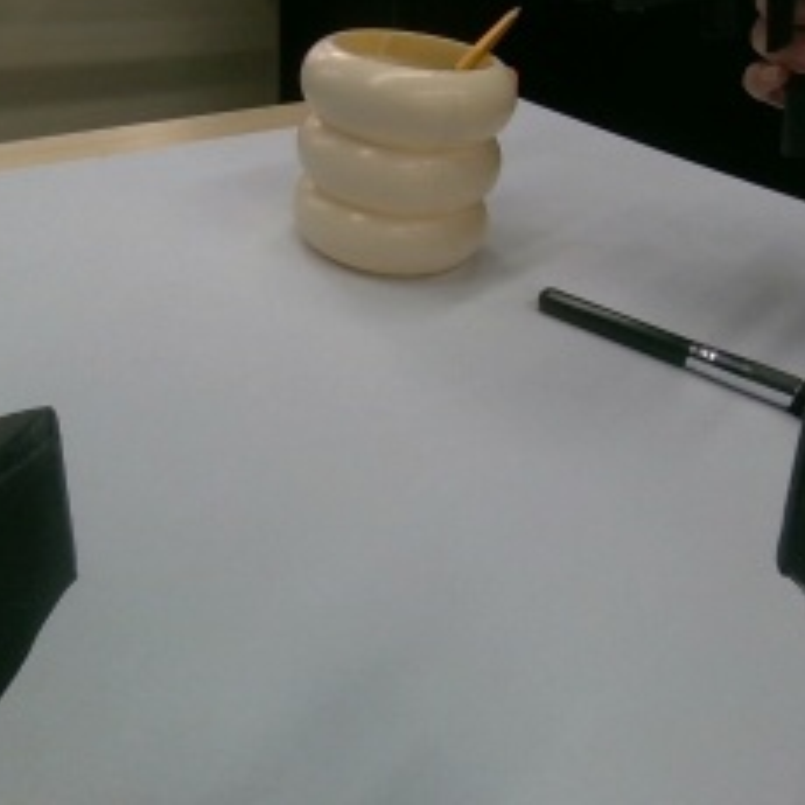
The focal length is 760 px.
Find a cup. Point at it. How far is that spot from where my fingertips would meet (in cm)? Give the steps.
Where the fingertips would meet: at (414, 436), depth ~ 11.4 cm
Cup: at (407, 152), depth ~ 34.3 cm
Forward = object depth - fingertip depth = 34.3 - 11.4 = 22.9 cm
Right of the fingertips ~ 1.7 cm
Down from the fingertips ~ -11.3 cm
Distance = sqrt(forward**2 + right**2 + down**2) = sqrt(22.9**2 + 1.7**2 + (-11.3)**2) = 25.6 cm
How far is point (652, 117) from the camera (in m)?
1.021
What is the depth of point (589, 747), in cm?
18.8
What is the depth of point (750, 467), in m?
0.287
